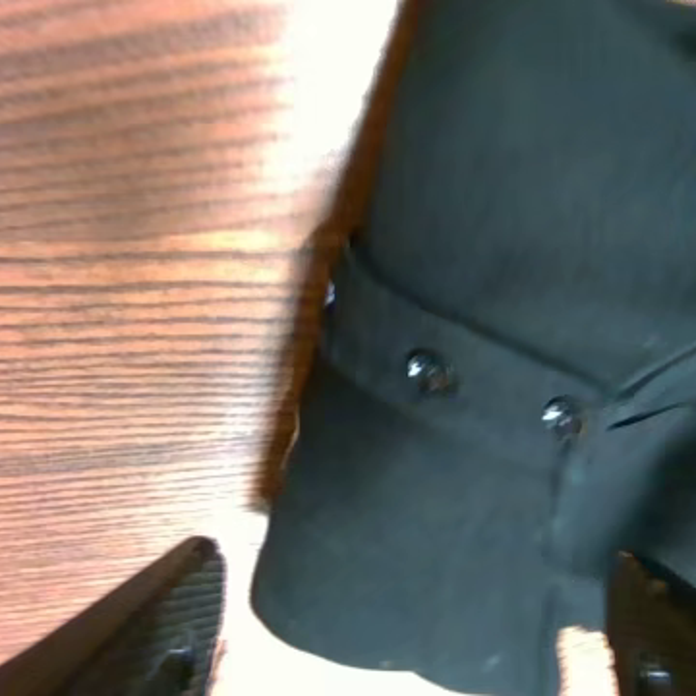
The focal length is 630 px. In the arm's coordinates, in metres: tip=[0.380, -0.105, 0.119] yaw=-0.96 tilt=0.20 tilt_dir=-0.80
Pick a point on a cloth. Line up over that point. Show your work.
Cloth: pixel (631, 318)
Where the gripper would land: (353, 347)
Gap right in the picture ≈ 0.071 m
Gap up in the picture ≈ 0.010 m
Picture right, in the arm's axes = (cos(yaw), sin(yaw)) = (cos(-0.96), sin(-0.96)) = (0.574, -0.819)
Picture up, in the arm's axes = (-sin(yaw), cos(yaw)) = (0.819, 0.574)
Move = gap right * picture right + gap up * picture up = 0.071 * (0.574, -0.819) + 0.010 * (0.819, 0.574) = (0.049, -0.052) m
Target = tip + move = (0.380, -0.105) + (0.049, -0.052) = (0.429, -0.157) m
Length of the move = sqrt(0.049^2 + (-0.052)^2) = 0.071 m
Lined up already (within 0.02 m)? 0.071 >= 0.02, so no
